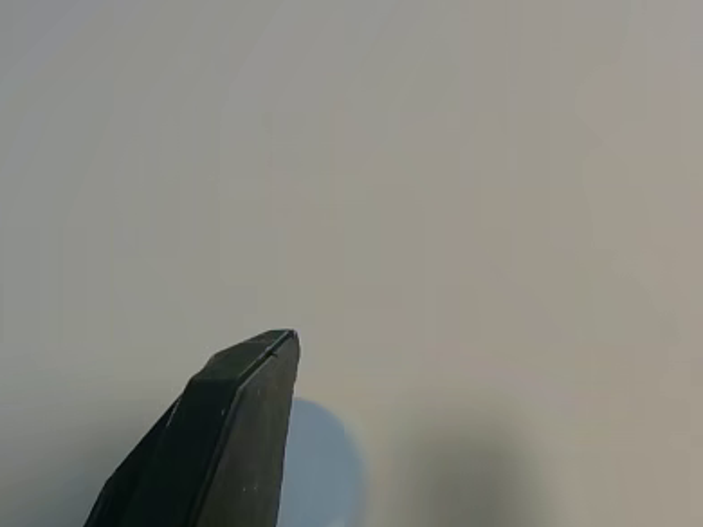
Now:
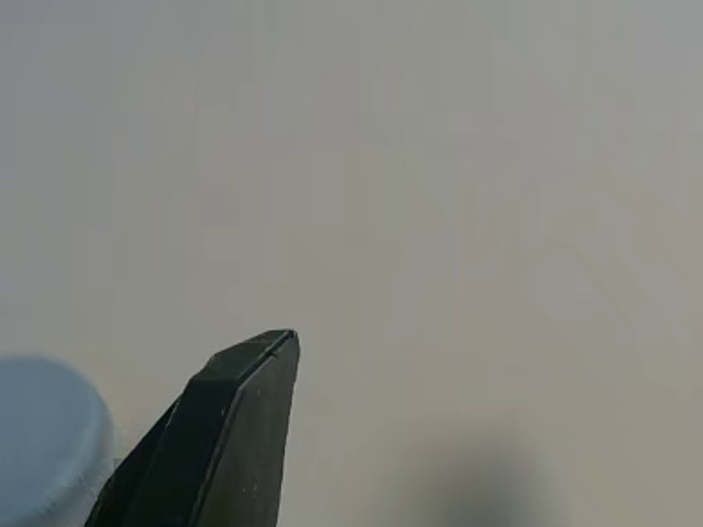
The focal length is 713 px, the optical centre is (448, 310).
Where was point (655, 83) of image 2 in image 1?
out of view
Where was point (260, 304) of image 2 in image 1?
[482, 353]
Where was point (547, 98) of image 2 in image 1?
out of view
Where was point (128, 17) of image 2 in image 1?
[348, 34]
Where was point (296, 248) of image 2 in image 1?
[516, 297]
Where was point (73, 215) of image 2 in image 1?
[302, 240]
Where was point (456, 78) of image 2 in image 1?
[674, 124]
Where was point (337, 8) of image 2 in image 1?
[551, 37]
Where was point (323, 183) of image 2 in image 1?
[541, 229]
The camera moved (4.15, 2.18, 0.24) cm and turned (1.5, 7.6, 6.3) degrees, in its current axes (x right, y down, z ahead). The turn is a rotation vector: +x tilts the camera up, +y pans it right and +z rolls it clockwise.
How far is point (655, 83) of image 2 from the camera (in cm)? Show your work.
In image 1: out of view, so can't triangulate
Depth ≈ 30.5 cm
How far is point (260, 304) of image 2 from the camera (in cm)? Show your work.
In image 1: (482, 353)
Lens distortion: small
Without the rotation = (482, 353) rotated by (-1.5, -7.6, -6.3) degrees = (393, 373)
Shift in x = 393 − 260 = 133 px
Pixels from centre = 393 − 448 = -55 px
Depth = (focal length × move right − pixels from centre × move ahead) ÷ shift = (713 × 4.15 − (-55) × 0.24) ÷ 133 = (2958.95 − (-13.2)) ÷ 133 = 2972.15 ÷ 133 = 22.3 cm
